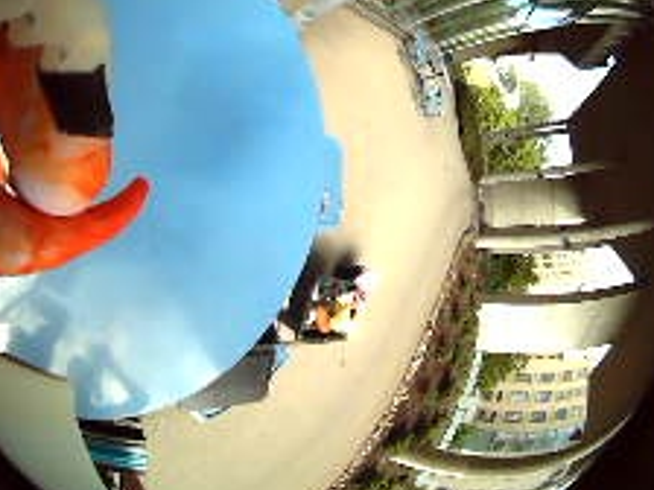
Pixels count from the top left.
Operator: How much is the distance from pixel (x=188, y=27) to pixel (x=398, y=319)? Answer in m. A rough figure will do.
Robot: 3.5 metres
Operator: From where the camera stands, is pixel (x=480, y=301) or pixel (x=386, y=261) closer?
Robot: Pixel (x=386, y=261)
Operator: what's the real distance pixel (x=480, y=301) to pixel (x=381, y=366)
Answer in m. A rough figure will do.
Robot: 4.8 metres
